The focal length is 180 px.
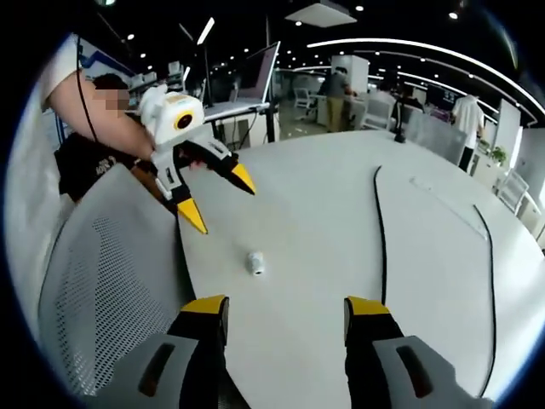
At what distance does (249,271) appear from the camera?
0.231 m

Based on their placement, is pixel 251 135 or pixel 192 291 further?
pixel 251 135

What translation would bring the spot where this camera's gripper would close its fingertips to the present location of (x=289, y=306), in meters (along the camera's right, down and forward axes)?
(0.008, 0.050, 0.065)

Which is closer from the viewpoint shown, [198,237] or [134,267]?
[134,267]

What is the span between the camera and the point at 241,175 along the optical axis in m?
0.251

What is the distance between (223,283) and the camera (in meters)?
0.216

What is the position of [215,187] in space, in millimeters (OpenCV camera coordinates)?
(-151, -55, 404)

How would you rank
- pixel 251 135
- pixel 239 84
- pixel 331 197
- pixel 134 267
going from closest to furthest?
pixel 134 267 → pixel 331 197 → pixel 239 84 → pixel 251 135

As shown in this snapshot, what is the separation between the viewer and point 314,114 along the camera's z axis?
3.824 meters

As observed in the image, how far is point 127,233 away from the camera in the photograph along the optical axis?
181 millimetres

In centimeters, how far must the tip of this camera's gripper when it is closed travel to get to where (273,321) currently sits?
8.0

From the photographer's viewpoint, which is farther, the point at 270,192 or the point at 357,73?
the point at 357,73

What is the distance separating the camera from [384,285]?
0.199m

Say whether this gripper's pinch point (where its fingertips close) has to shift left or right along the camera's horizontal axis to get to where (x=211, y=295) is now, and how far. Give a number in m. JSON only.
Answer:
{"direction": "left", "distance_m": 0.090}

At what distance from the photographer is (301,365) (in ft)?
0.436

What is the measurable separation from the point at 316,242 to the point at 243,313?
5.83 inches

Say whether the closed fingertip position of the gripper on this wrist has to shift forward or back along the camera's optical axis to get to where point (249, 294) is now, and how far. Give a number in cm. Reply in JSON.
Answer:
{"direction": "forward", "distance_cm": 7.8}

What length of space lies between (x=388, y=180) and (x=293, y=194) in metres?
0.280

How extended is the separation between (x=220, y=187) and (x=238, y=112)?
0.275 m

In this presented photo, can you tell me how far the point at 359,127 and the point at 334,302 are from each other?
3.363 meters

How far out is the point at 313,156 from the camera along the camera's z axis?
53.0 centimetres

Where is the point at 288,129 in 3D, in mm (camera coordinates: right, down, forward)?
(196, -1710, 3519)

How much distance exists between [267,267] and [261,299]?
0.048 meters

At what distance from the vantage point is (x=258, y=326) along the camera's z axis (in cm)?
17.0

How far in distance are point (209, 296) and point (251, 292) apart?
0.056 m

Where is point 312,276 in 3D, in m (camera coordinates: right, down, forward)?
(0.043, 0.085, 0.222)

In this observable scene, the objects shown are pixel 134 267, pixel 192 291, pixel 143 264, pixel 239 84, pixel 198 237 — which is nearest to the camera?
pixel 134 267
